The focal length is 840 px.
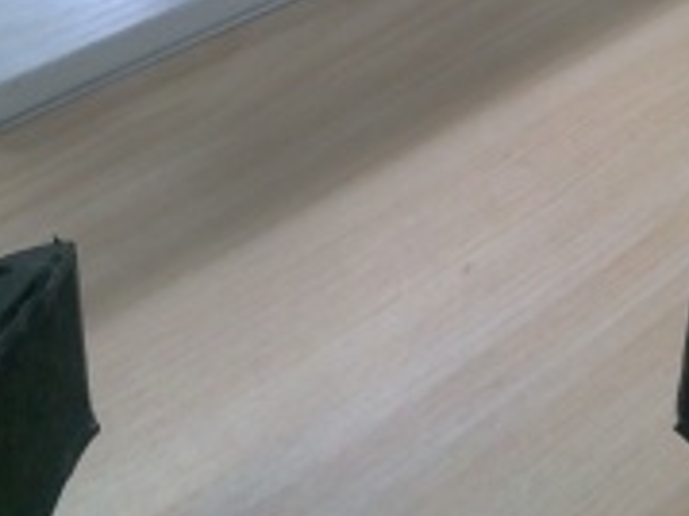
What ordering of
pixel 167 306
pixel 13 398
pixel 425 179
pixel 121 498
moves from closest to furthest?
pixel 13 398 → pixel 121 498 → pixel 167 306 → pixel 425 179

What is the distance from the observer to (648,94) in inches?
7.81

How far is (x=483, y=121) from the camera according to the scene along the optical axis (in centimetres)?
18.9

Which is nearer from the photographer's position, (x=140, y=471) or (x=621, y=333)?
(x=140, y=471)

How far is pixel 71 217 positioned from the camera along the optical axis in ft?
0.54

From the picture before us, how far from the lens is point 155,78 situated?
187mm

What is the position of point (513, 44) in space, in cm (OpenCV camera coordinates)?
(4.1, -5.2, 20.4)

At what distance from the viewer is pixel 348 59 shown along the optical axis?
19.6 cm

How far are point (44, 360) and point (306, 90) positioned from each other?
116mm

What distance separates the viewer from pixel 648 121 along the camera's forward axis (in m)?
0.19

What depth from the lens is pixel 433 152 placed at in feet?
0.60

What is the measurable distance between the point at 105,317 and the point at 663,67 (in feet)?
0.47

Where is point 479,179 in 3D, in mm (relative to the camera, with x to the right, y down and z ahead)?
(28, -17, 179)

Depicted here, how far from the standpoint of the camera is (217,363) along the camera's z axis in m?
0.15

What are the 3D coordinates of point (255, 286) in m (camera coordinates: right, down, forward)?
(-0.017, 0.005, 0.160)

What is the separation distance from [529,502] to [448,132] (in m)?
0.08

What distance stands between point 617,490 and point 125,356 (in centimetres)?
8.9

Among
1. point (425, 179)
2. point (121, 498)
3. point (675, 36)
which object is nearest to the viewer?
point (121, 498)

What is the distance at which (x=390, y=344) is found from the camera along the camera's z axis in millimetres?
156

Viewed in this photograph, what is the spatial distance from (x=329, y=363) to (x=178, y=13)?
85 mm

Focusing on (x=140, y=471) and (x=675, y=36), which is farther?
(x=675, y=36)

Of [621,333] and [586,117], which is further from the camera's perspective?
[586,117]

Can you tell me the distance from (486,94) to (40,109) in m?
0.10
